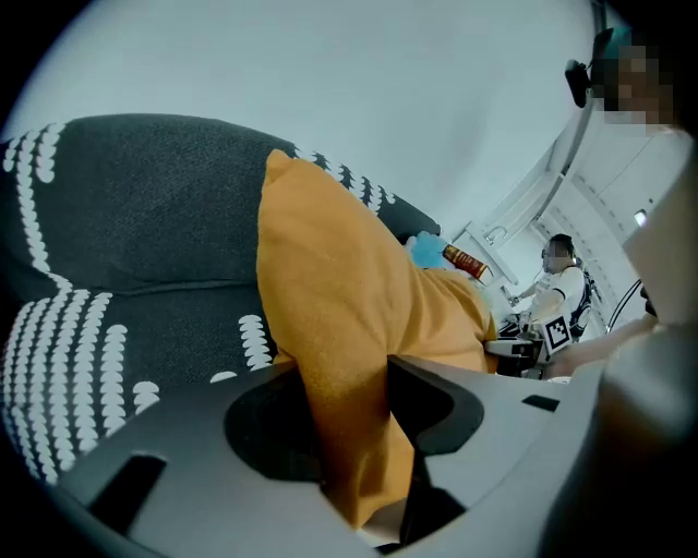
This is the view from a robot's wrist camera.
Work out whether point 484,244 or point 452,190 is the more distant one.
A: point 452,190
B: point 484,244
Answer:
B
Work out whether point 438,165 or point 392,142 is the more distant one.
A: point 392,142
B: point 438,165
Answer:
B
Work out whether point 479,247 or point 408,155 is the more distant one.
A: point 479,247
B: point 408,155
Answer:
A
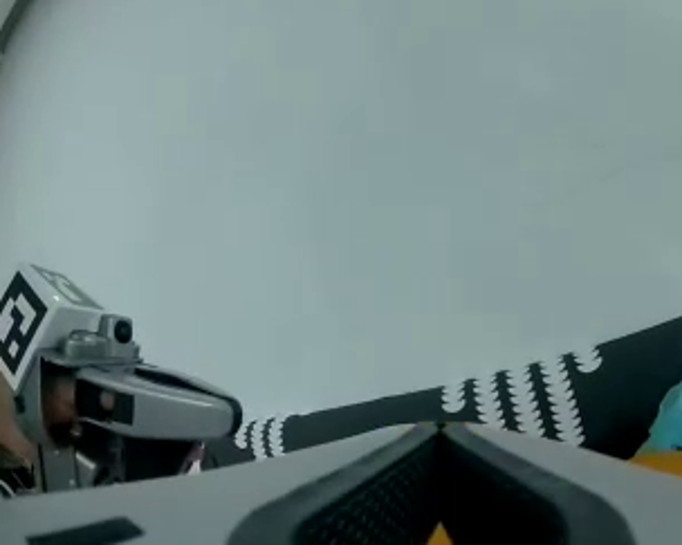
Work out whether point 167,337 or point 319,436 is the more distant one.
A: point 319,436
B: point 167,337
Answer:
B
Work out whether point 265,445 or point 535,54 is the more distant one.
A: point 265,445
B: point 535,54
Answer:
A
Work out whether point 371,350 or point 420,214 is the more distant one.
A: point 371,350
B: point 420,214
Answer:
A
